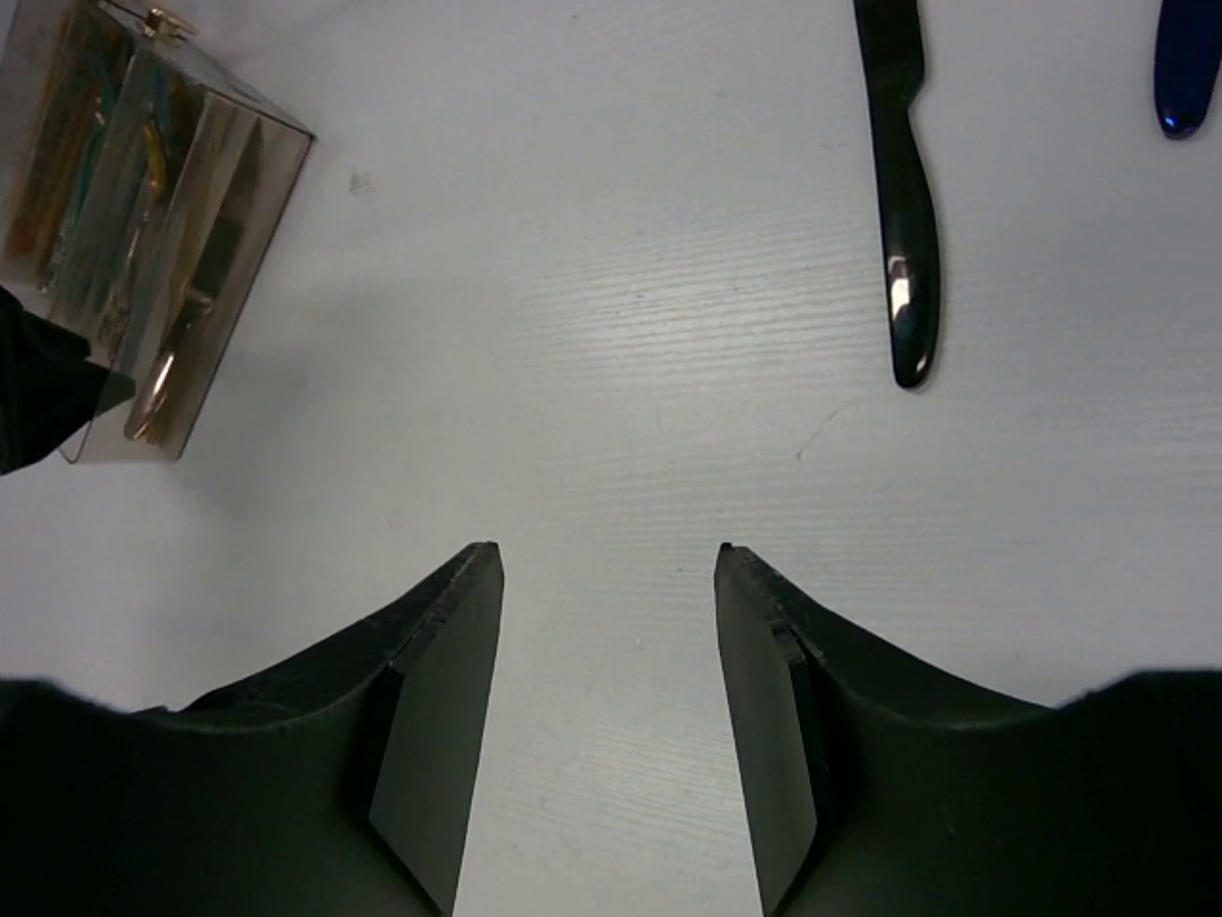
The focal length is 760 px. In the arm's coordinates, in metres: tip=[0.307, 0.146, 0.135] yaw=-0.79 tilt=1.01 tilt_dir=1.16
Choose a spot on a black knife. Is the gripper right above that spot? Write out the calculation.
Black knife: pixel (898, 211)
Where the gripper would land: (806, 531)
Error right in the image ~ 0.036 m
Error up in the image ~ 0.104 m
Image right, in the arm's axes = (cos(yaw), sin(yaw)) = (cos(-0.79), sin(-0.79)) = (0.704, -0.710)
Image up, in the arm's axes = (-sin(yaw), cos(yaw)) = (0.710, 0.704)
Move = error right * image right + error up * image up = 0.036 * (0.704, -0.710) + 0.104 * (0.710, 0.704) = (0.099, 0.048) m
Target = tip + move = (0.307, 0.146) + (0.099, 0.048) = (0.406, 0.194) m
Length of the move = sqrt(0.099**2 + 0.048**2) = 0.110 m
Lined up (within 0.02 m)? 0.110 >= 0.02, so no
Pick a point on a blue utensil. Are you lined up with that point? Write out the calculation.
Blue utensil: pixel (1188, 65)
Where the gripper would land: (806, 531)
Error right in the image ~ 0.112 m
Error up in the image ~ 0.130 m
Image right, in the arm's axes = (cos(yaw), sin(yaw)) = (cos(-0.79), sin(-0.79)) = (0.704, -0.710)
Image up, in the arm's axes = (-sin(yaw), cos(yaw)) = (0.710, 0.704)
Move = error right * image right + error up * image up = 0.112 * (0.704, -0.710) + 0.130 * (0.710, 0.704) = (0.171, 0.012) m
Target = tip + move = (0.307, 0.146) + (0.171, 0.012) = (0.478, 0.158) m
Length of the move = sqrt(0.171**2 + 0.012**2) = 0.171 m
Lined up (within 0.02 m)? 0.171 >= 0.02, so no
